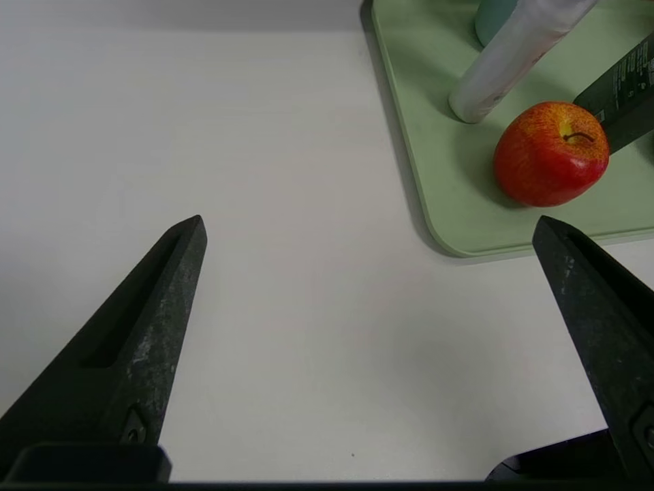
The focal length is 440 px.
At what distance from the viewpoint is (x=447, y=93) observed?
0.40 metres

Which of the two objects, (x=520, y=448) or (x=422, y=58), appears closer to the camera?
(x=520, y=448)

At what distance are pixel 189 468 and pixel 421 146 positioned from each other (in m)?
0.29

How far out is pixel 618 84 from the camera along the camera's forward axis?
362 millimetres

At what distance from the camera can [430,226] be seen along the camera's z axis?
33.8cm

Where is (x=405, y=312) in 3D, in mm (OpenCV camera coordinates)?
(57, 49, 321)

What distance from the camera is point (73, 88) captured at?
0.32 m

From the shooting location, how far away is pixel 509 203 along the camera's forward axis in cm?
37.1

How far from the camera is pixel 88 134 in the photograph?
1.026ft

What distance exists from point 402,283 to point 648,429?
0.25 meters

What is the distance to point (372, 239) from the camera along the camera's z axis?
13.17 inches

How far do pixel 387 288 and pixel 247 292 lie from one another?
101mm

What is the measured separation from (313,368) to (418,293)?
0.316 ft

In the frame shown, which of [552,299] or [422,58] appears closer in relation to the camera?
[552,299]

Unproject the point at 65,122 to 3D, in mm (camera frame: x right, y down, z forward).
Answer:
(-186, -88, 312)

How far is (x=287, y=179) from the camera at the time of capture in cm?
33.5

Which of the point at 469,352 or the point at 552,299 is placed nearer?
the point at 469,352
